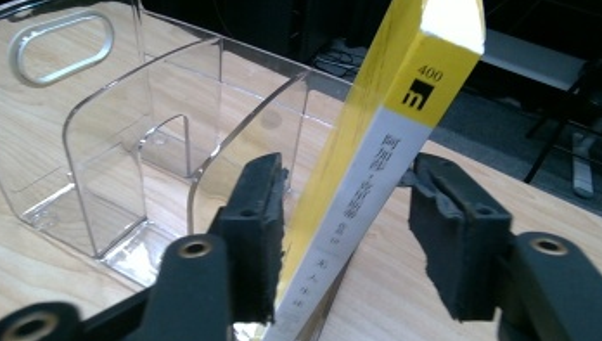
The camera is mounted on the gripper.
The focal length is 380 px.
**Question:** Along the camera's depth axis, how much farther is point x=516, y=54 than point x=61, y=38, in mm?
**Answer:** 1391 millimetres behind.

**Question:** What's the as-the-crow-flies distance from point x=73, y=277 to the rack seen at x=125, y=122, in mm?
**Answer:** Straight line: 115 millimetres.

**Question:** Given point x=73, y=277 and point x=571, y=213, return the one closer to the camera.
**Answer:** It looks like point x=73, y=277 is nearer.

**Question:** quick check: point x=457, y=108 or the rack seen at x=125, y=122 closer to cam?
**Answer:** I'd say the rack seen at x=125, y=122.

